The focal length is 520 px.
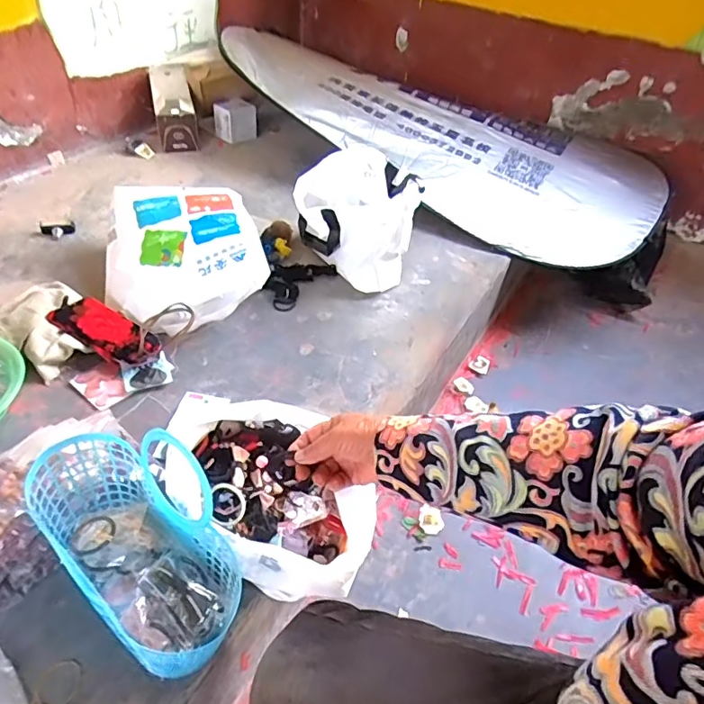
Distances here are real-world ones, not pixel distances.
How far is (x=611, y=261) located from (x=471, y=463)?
110.4 cm

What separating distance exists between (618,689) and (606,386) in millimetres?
1228

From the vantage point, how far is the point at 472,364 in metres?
1.266

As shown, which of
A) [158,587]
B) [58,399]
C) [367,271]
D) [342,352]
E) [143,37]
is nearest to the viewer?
[158,587]

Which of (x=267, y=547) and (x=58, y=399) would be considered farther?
(x=58, y=399)

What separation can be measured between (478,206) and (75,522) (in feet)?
3.837

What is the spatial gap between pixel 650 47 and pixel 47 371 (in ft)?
6.145

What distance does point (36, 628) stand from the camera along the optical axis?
0.620 metres

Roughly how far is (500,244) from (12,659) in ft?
4.041

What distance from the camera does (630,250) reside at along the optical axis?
4.411 feet

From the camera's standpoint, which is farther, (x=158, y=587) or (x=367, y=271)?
(x=367, y=271)

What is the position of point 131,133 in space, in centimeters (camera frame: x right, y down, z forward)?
(-70.0, -69.4, 165.9)

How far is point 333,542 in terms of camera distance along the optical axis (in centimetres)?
71.4

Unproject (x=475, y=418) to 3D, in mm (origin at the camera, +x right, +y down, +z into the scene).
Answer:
(112, 60, 473)

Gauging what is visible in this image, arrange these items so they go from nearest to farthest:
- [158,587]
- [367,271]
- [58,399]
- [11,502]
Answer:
[158,587], [11,502], [58,399], [367,271]

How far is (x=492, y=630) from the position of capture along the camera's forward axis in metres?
0.823

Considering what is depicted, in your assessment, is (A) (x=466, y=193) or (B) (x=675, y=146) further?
(B) (x=675, y=146)

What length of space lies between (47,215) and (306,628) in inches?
48.04

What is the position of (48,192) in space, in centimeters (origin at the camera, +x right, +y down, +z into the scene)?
(-79.3, -41.7, 136.2)

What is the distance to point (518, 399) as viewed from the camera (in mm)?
1264

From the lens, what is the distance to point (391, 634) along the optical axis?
1.480 ft

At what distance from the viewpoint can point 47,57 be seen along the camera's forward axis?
4.454 feet

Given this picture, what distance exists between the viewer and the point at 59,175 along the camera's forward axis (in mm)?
1433
